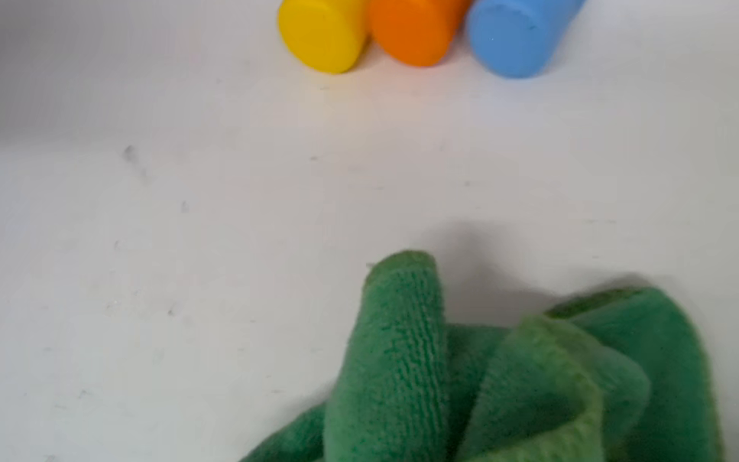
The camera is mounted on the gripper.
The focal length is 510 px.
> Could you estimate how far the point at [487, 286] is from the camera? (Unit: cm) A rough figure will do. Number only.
13
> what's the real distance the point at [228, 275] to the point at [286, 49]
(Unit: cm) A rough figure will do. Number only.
7
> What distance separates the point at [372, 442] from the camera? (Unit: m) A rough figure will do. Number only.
0.08
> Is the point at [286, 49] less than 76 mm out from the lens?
No
